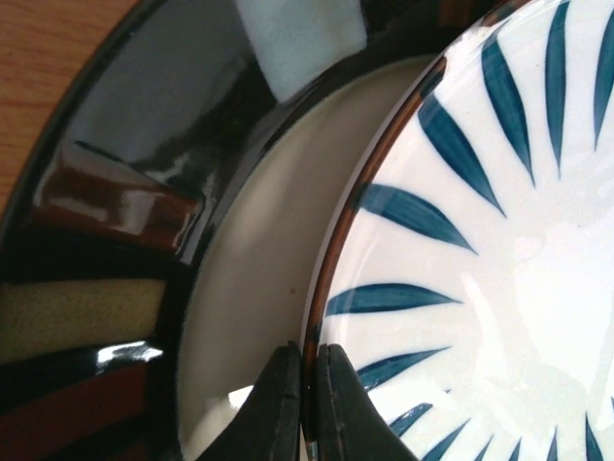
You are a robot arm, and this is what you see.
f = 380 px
How far into the scene is the spot at (238, 277), counting from the camera? A rough figure will do.
Answer:
0.10 metres.
What's the depth to the spot at (396, 373)? A rough figure will do.
Answer:
0.11 metres.
Tell me how far into the scene the spot at (398, 276) sits, measured from the camera. A rough figure will do.
Answer:
0.10 metres.
Give me the depth of the spot at (452, 240). A rough figure will do.
Answer:
0.11 metres.
